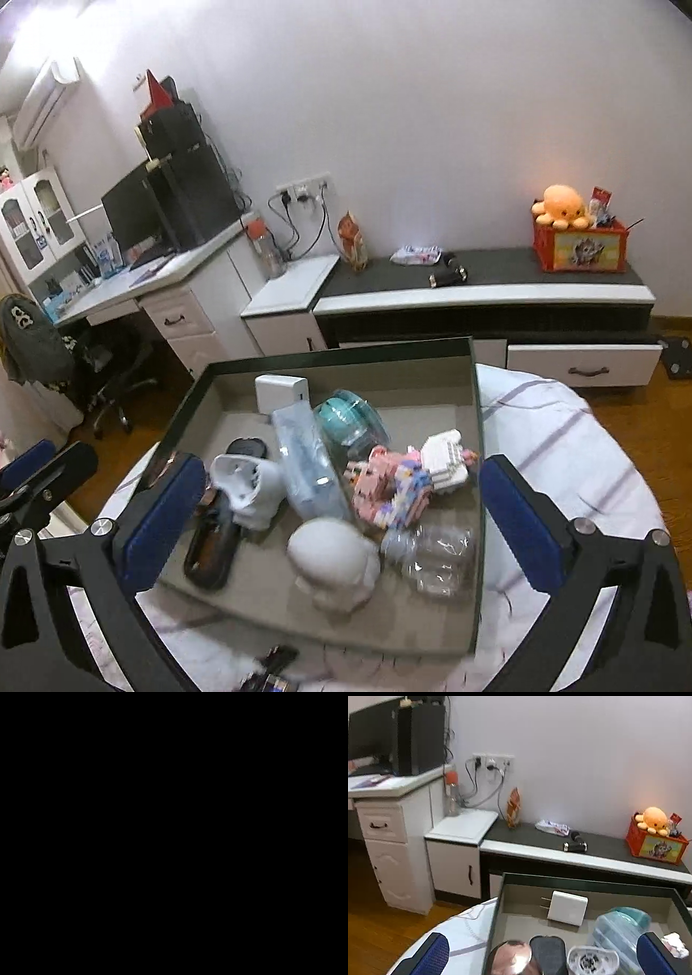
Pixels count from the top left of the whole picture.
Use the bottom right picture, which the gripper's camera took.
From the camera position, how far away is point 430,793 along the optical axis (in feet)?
3.62

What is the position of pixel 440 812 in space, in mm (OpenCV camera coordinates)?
(-454, -137, 1240)

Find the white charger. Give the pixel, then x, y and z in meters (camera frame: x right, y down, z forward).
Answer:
[567,909], at (0.065, 0.100, 0.293)

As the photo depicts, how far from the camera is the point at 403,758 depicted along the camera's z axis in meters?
0.98

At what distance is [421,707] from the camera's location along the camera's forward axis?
0.90 m

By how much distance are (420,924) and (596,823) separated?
1.19m

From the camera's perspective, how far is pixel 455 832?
114.7cm

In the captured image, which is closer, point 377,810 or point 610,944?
point 610,944

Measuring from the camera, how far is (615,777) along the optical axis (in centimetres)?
118.9

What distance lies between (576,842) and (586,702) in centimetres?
77.6

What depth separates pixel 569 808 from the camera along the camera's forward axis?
4.329ft

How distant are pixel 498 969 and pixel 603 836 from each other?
1246mm

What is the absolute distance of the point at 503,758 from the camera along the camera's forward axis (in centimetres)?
125.3

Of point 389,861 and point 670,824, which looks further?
point 670,824

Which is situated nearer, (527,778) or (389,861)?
(389,861)

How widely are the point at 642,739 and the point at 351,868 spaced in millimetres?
2216

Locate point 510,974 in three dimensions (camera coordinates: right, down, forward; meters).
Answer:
(-0.010, 0.122, 0.174)

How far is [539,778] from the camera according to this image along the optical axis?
127.5 cm
